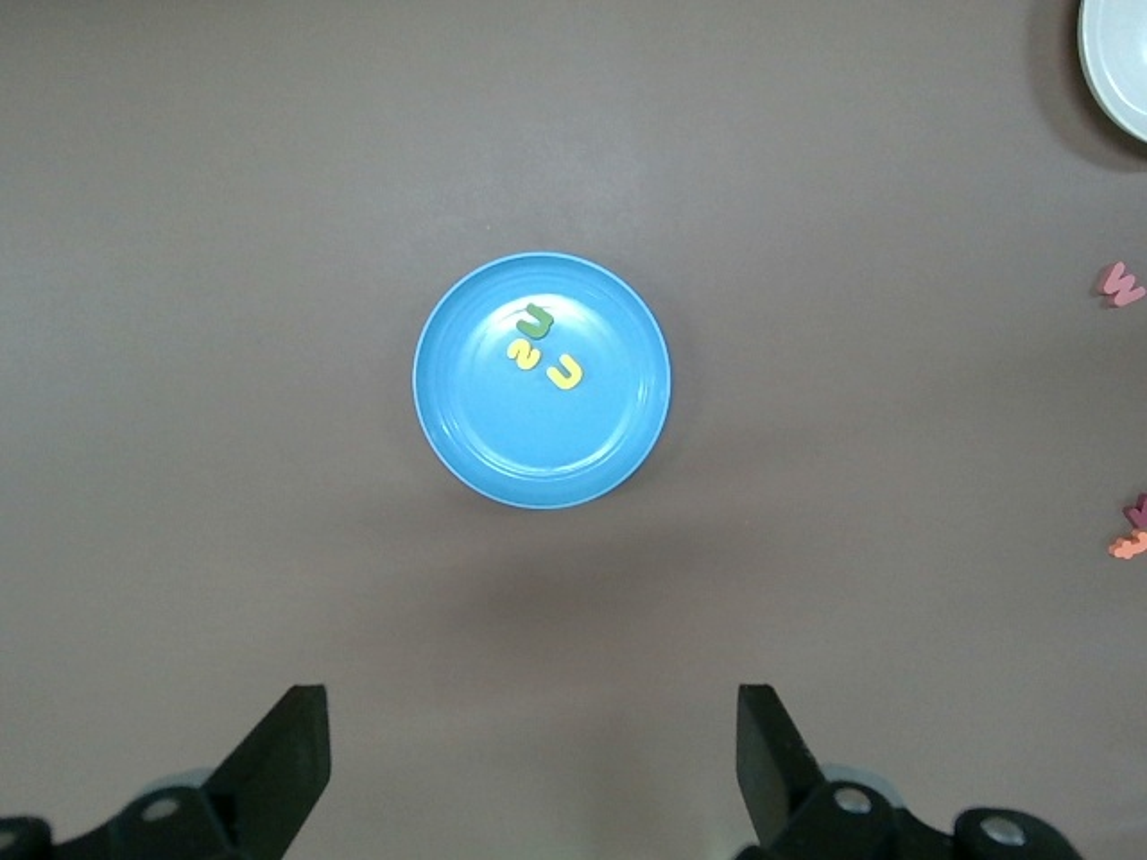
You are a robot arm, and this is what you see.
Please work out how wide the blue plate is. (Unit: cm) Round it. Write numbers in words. Twenty centimetres.
